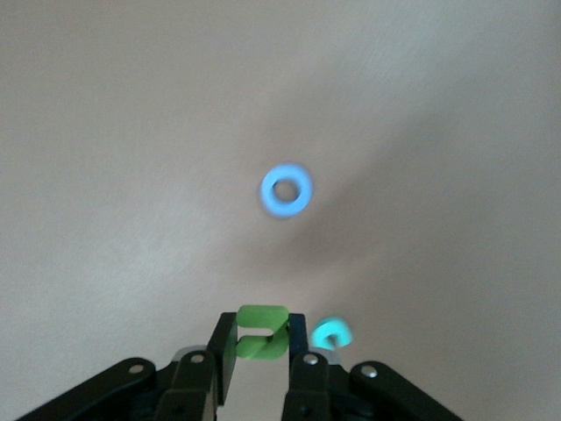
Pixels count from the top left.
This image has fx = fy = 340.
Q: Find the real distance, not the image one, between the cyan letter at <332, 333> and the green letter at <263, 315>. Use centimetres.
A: About 8.7 cm, straight-line.
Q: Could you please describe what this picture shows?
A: The picture shows a black two-fingered gripper with a green curved piece between its fingertips, above a plain greyish surface on which a blue ring and a partly hidden cyan piece lie.
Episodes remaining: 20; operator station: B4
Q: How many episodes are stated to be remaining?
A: 20 episodes
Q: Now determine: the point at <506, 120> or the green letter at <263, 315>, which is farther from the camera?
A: The point at <506, 120>, it's more distant.
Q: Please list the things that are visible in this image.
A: A blue ring-shaped piece, a green curved piece, a partly hidden cyan piece and a black gripper are visible on or above a plain grey surface.
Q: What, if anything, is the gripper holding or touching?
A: A green curved piece, resembling a letter or digit, is between the gripper's fingertips.
